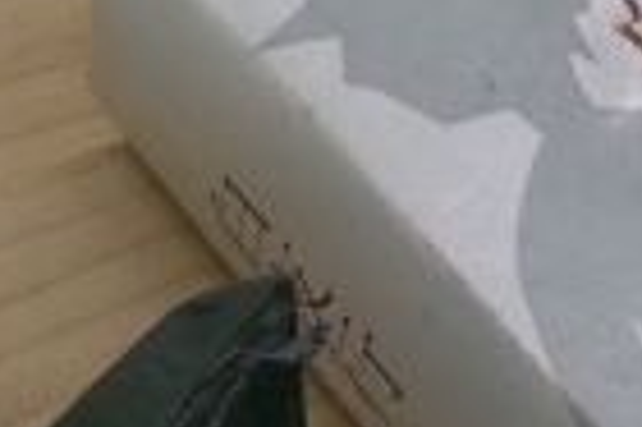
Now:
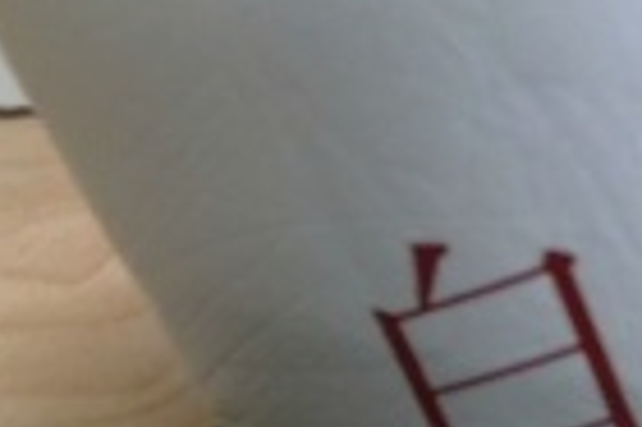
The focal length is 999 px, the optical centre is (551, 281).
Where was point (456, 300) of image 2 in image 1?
out of view
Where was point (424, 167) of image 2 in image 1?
out of view
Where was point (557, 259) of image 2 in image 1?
out of view
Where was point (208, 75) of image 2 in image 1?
out of view
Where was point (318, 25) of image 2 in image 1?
out of view
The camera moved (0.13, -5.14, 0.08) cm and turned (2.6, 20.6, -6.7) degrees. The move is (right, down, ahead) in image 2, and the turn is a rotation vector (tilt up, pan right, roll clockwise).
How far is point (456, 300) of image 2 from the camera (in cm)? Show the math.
Same point in image 1: out of view, so can't triangulate
Estimated depth ≈ 5.7 cm
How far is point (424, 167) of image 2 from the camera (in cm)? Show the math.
Same point in image 1: out of view, so can't triangulate
Estimated depth ≈ 5.3 cm
